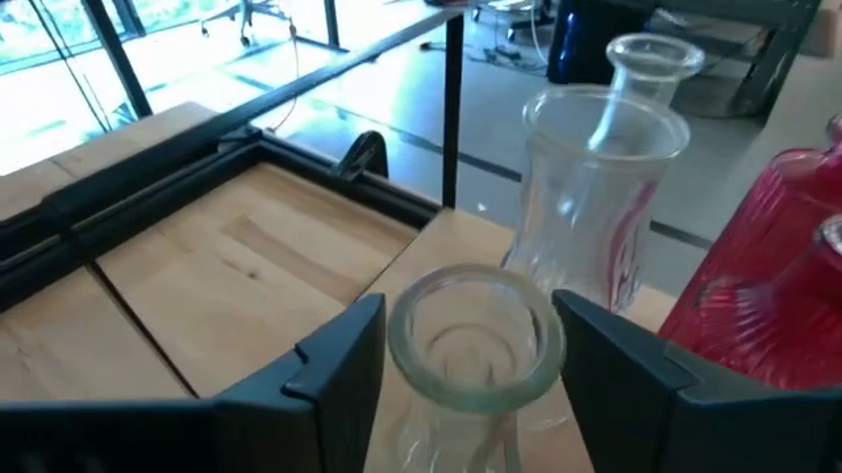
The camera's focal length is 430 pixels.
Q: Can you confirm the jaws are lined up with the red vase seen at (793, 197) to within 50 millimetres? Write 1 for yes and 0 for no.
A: 0
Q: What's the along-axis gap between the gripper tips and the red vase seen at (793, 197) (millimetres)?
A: 51 millimetres
